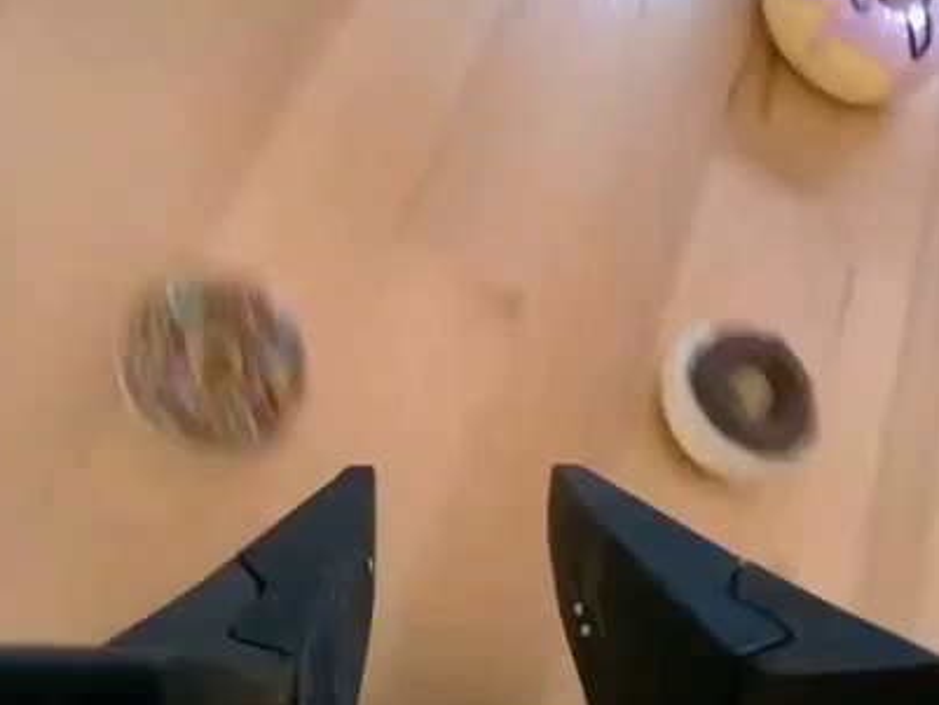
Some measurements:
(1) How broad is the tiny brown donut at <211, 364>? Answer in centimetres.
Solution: 5.3 centimeters
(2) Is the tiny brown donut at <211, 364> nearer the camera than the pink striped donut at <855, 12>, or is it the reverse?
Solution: the tiny brown donut
